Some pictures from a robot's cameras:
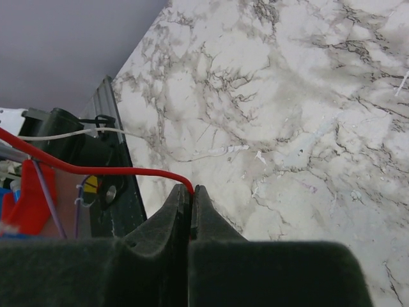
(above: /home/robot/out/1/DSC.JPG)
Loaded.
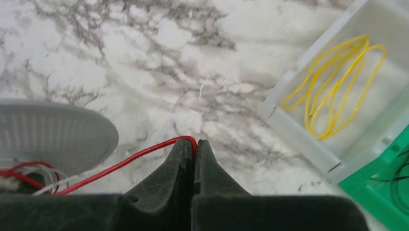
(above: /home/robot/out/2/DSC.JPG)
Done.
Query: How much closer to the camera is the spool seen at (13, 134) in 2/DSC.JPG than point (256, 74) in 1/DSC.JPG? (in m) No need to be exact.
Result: 0.17 meters
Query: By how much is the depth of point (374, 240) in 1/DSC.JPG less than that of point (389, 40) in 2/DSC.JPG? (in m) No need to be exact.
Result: 0.13 meters
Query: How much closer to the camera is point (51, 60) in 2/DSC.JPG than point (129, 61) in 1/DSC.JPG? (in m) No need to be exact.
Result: 0.19 meters
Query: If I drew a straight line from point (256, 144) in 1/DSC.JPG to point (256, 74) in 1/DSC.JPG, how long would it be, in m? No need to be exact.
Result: roughly 0.09 meters
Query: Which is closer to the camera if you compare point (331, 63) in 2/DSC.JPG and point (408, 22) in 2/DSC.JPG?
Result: point (408, 22) in 2/DSC.JPG
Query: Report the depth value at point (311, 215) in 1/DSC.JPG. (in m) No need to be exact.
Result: roughly 0.22 meters
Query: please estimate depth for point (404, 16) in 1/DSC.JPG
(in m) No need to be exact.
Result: roughly 0.23 meters
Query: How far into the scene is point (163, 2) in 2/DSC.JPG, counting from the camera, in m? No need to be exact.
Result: roughly 0.43 meters
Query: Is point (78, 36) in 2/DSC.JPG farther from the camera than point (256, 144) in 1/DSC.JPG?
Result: yep
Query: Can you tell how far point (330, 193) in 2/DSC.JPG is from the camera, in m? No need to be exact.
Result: roughly 0.34 meters
